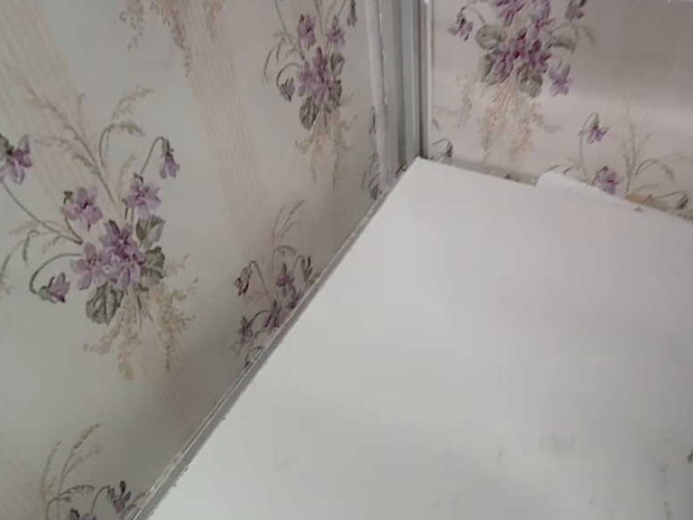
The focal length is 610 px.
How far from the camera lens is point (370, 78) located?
556 mm

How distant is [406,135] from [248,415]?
315mm

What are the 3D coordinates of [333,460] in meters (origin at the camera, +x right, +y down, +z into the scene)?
(-0.007, 0.116, 0.362)

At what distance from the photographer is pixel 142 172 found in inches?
14.21

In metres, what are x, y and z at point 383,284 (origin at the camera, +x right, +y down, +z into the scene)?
(0.030, 0.020, 0.465)

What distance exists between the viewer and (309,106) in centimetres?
48.9

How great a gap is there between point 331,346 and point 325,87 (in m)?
0.199

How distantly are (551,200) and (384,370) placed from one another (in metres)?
0.220

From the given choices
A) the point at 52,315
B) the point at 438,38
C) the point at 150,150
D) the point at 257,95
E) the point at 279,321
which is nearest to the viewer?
the point at 52,315

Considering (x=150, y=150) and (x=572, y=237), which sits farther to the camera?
(x=572, y=237)

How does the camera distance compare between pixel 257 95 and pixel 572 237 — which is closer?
pixel 257 95

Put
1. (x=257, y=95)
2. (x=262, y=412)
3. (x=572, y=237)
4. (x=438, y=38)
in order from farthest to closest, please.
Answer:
(x=438, y=38) > (x=572, y=237) > (x=257, y=95) > (x=262, y=412)

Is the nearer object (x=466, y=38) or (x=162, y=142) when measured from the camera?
(x=162, y=142)

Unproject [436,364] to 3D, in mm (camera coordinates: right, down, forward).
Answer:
(62, 68, 406)

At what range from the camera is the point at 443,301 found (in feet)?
1.463

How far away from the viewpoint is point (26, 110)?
29.7 centimetres

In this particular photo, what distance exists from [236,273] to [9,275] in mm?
172

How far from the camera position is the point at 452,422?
0.371 m

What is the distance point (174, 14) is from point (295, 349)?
8.22 inches

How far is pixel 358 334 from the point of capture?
43.2cm

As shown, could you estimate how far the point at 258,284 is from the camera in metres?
0.481

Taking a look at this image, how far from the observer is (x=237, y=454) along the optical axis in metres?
0.373

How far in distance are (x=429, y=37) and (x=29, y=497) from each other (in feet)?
1.485
